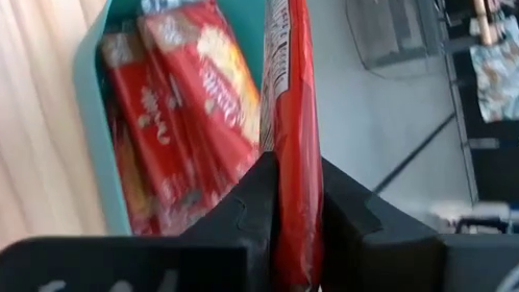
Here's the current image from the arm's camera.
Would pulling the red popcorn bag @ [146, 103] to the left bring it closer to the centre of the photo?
no
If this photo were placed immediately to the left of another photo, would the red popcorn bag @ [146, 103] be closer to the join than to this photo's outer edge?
no
